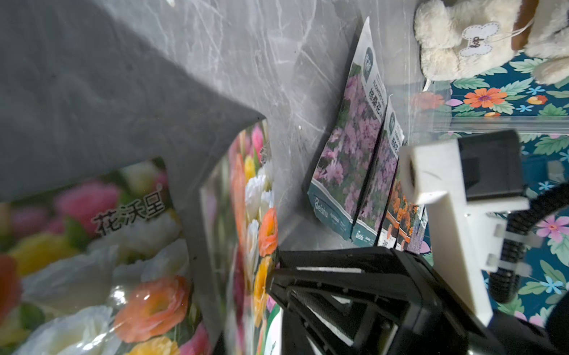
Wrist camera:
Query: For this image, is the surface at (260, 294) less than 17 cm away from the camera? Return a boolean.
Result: true
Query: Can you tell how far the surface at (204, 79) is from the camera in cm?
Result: 11.5
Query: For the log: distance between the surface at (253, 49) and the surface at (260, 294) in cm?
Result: 12.7
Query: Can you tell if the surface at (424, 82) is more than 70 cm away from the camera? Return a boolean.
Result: false
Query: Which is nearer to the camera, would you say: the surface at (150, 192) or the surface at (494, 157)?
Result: surface at (150, 192)
